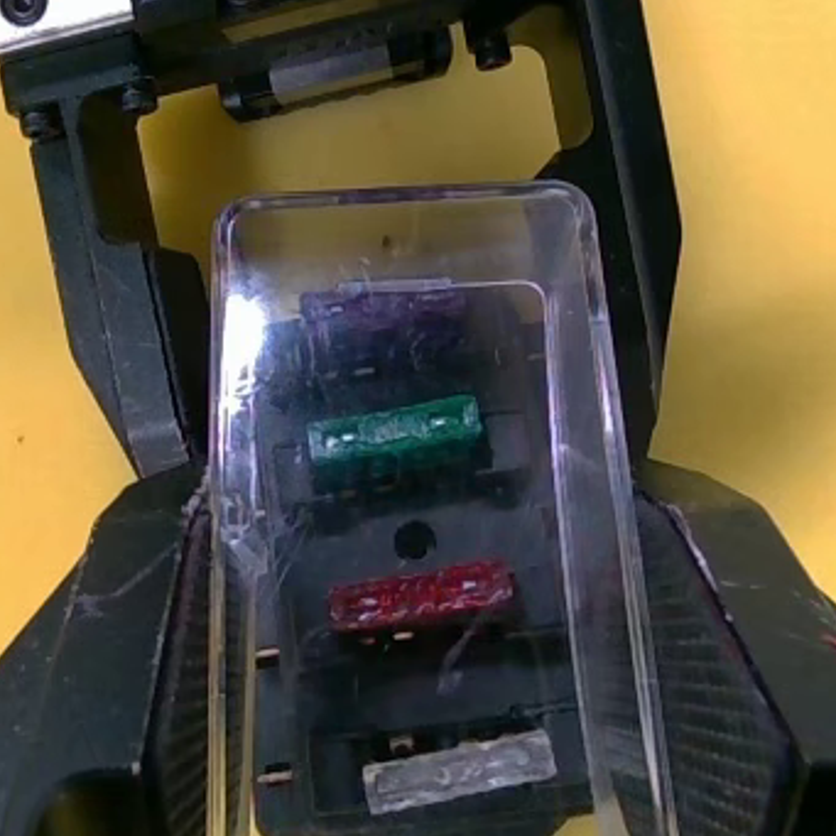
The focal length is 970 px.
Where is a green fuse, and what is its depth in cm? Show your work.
Position in the image: (376, 447)
Endpoints: (313, 457), (482, 427)
Apparent size = √((482 − 313)² + (457 − 427)²) = 172 px
Real size ≈ 1.7 cm
Depth = focal length × real size / apparent size = 970 × 1.7 / 172 = 9.6 cm
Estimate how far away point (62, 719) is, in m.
0.062
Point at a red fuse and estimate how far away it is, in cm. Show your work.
Position in the image: (452, 594)
Endpoints: (329, 616), (513, 584)
Apparent size = √((513 − 329)² + (616 − 584)²) = 187 px
Real size ≈ 1.8 cm
Depth = focal length × real size / apparent size = 970 × 1.8 / 187 = 9.3 cm
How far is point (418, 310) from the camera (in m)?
0.100
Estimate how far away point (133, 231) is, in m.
0.131
